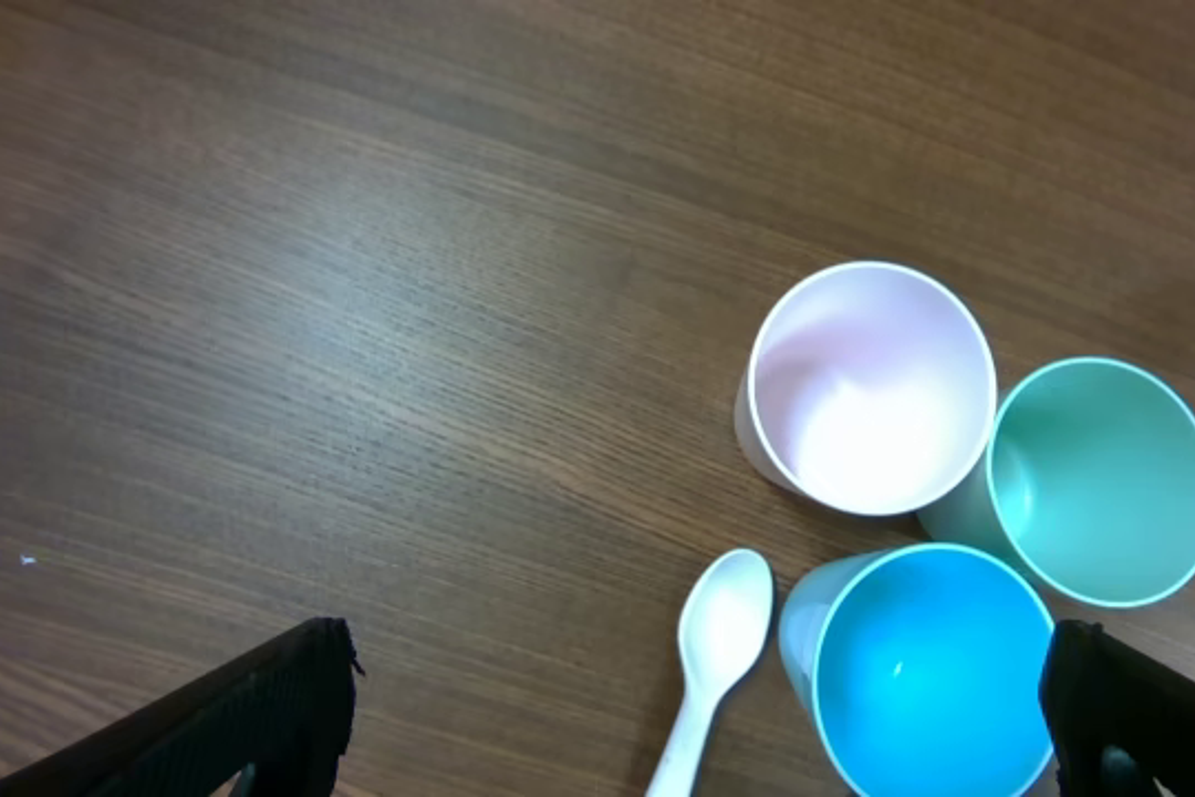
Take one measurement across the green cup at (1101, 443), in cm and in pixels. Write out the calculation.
Actual span ≈ 8.1 cm
Edges: (1042, 582), (1134, 368)
Span in the image = √((1134 - 1042)² + (582 - 368)²) = 233 px
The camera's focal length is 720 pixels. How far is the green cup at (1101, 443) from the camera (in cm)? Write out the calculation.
Depth = focal length × actual span / span in the image = 720 × 8.1 / 233 = 25.0 cm
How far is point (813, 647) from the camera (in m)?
0.203
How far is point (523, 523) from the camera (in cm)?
27.4
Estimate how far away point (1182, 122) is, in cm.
34.0
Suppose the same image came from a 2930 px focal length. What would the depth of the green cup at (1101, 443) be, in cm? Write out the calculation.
Depth = focal length × actual span / span in the image = 2930 × 8.1 / 233 = 101.9 cm
